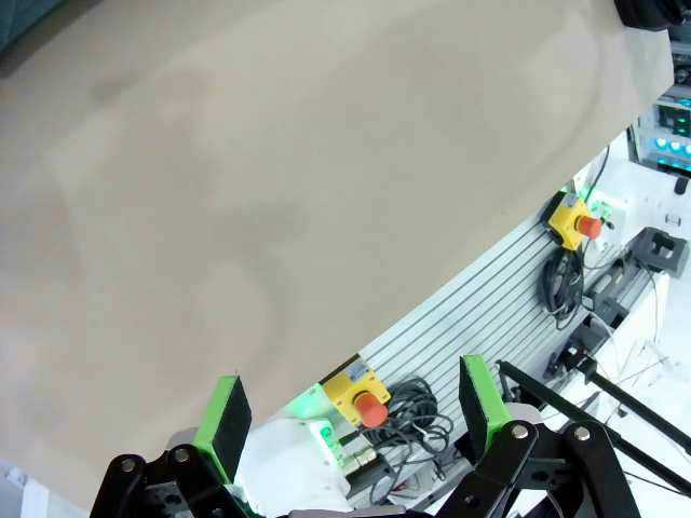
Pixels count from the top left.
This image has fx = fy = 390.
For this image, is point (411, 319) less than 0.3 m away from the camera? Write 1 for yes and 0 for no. 0
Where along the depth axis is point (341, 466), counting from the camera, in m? 0.562 m or so.
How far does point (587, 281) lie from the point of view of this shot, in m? Estimated at 0.803 m.
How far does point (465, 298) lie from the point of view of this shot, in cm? The depth is 64.2 cm.
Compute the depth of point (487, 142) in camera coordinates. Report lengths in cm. Point (487, 142) sits about 37.1 cm away.
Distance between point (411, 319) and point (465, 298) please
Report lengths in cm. approx 11.1 cm
